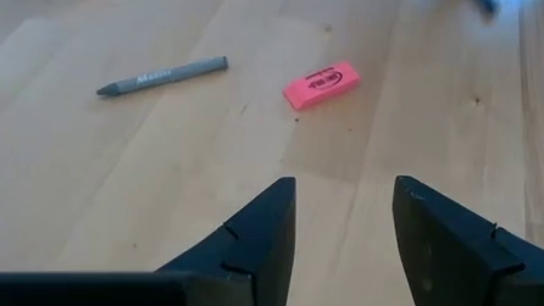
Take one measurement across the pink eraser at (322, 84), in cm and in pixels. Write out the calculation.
Actual size ~ 5.2 cm
Endpoints: (288, 98), (356, 72)
Size in the image = sqrt((356 - 288)**2 + (98 - 72)**2) = 73 px
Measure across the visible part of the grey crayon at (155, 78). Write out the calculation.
Actual size ~ 8.9 cm
Endpoints: (96, 93), (226, 62)
Size in the image = sqrt((226 - 96)**2 + (93 - 62)**2) = 134 px
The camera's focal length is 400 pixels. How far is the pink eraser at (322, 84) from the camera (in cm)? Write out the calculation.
Depth = focal length * actual size / size in the image = 400 * 5.2 / 73 = 28.5 cm
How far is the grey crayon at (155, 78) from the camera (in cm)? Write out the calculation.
Depth = focal length * actual size / size in the image = 400 * 8.9 / 134 = 26.6 cm
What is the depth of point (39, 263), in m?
0.203
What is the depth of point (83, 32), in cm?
30.5
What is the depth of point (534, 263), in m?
0.062
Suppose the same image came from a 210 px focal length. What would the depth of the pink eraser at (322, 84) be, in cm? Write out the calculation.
Depth = focal length * actual size / size in the image = 210 * 5.2 / 73 = 15.0 cm
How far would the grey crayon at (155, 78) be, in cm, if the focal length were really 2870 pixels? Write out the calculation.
Depth = focal length * actual size / size in the image = 2870 * 8.9 / 134 = 190.6 cm
